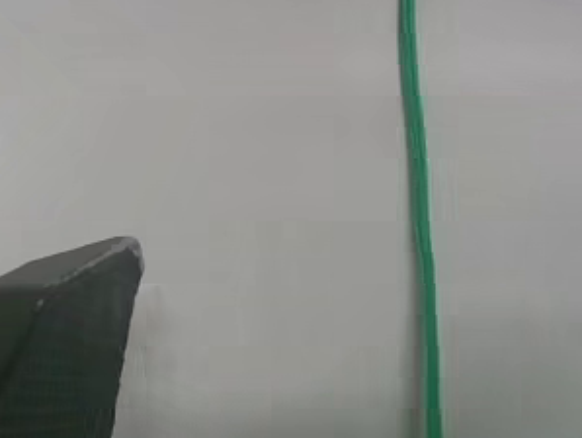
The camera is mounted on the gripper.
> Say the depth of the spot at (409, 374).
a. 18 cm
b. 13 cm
b
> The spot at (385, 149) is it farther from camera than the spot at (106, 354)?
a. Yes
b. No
a
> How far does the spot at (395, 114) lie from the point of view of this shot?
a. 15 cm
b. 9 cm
a
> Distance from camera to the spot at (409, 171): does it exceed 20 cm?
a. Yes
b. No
b
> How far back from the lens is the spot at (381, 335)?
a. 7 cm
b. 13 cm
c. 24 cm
b
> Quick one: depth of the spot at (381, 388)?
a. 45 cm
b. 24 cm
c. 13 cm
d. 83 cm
c
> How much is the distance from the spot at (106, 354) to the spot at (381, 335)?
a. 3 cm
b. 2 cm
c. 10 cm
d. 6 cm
d
